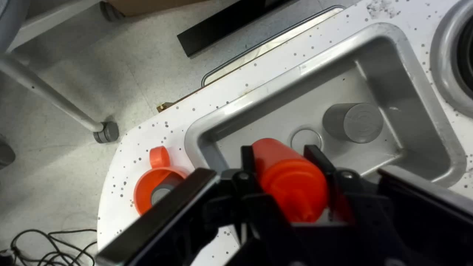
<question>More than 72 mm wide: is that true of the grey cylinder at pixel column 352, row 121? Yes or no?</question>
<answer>No.</answer>
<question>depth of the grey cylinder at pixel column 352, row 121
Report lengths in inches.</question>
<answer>Close to 11.3 in.</answer>
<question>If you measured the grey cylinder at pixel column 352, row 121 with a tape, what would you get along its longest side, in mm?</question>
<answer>Looks like 71 mm.</answer>
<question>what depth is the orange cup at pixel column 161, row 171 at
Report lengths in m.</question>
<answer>Depth: 0.255 m.</answer>
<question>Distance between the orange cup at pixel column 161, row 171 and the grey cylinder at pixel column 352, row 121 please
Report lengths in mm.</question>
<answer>202 mm</answer>
